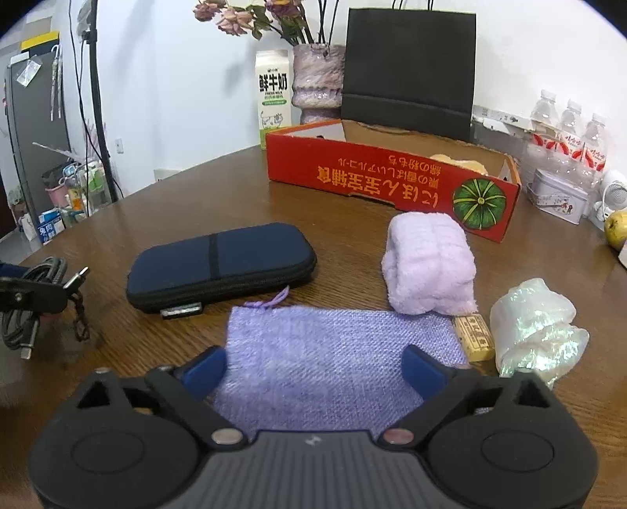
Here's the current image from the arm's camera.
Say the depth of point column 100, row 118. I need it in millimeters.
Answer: 546
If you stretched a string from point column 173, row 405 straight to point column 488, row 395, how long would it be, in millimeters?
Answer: 92
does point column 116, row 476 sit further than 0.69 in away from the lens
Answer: Yes.
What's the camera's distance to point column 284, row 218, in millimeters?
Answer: 299
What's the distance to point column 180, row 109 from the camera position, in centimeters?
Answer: 84.8
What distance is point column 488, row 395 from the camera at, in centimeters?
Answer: 7.5
